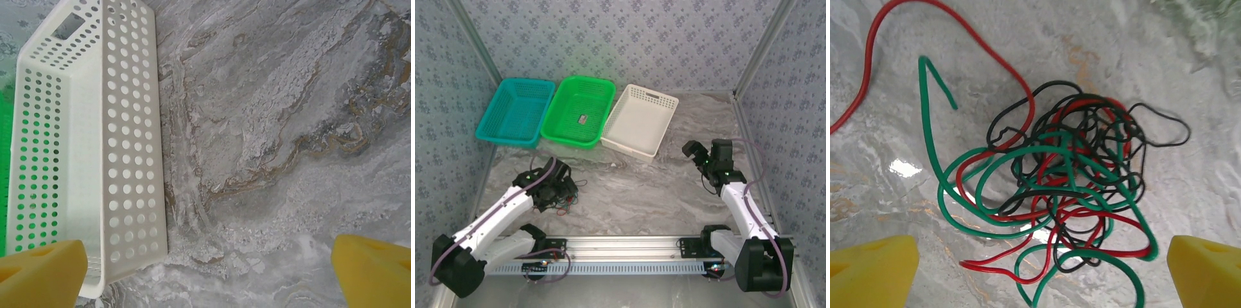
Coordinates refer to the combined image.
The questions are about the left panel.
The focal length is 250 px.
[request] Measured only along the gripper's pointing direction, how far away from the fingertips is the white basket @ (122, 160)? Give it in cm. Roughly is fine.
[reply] 15 cm
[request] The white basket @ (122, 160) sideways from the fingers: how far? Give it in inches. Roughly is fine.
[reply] left by 3 in
